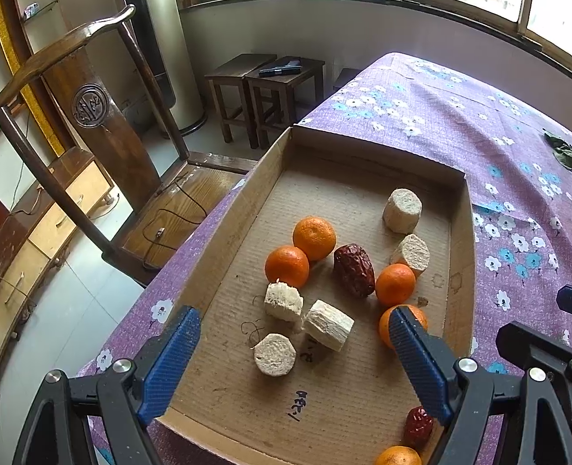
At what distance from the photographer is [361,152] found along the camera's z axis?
0.28 meters

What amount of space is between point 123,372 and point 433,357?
100mm

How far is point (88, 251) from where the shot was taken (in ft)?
4.02

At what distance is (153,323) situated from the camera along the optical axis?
208 mm

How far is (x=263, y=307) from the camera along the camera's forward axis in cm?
20.9

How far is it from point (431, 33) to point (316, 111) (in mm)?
1122

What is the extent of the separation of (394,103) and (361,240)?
0.974 feet

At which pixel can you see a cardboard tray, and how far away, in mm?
(226, 241), 223 mm

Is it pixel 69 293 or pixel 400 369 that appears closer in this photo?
pixel 400 369

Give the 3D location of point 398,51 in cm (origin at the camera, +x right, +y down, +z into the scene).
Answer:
(55.7, -91.7, 105.6)

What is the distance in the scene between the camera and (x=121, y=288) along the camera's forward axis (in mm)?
1082

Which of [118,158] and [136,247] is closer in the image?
[118,158]

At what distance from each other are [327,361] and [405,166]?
21.1 cm

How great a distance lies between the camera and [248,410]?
16.5 centimetres

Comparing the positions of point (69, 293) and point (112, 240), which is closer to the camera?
point (112, 240)

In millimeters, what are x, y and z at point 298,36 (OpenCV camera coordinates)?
(61, -1088, 1221)

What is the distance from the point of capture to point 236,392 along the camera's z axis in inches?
6.80

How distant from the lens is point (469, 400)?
5.1 centimetres
